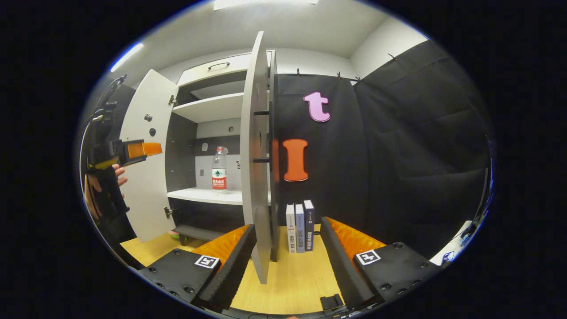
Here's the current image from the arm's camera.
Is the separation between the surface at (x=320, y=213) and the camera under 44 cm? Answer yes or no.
no

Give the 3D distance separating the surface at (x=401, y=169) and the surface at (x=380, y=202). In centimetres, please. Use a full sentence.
The vector from the surface at (x=401, y=169) to the surface at (x=380, y=202) has a length of 32.5 cm.

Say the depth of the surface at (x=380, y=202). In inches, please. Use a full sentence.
The depth of the surface at (x=380, y=202) is 32.5 in.

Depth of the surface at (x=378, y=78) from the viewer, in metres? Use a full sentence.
Looking through the camera, the surface at (x=378, y=78) is about 0.738 m away.

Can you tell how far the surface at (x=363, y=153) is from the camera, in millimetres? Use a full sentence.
The surface at (x=363, y=153) has a depth from the camera of 945 mm.

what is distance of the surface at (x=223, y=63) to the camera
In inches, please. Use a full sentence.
The surface at (x=223, y=63) has a depth from the camera of 19.2 in.

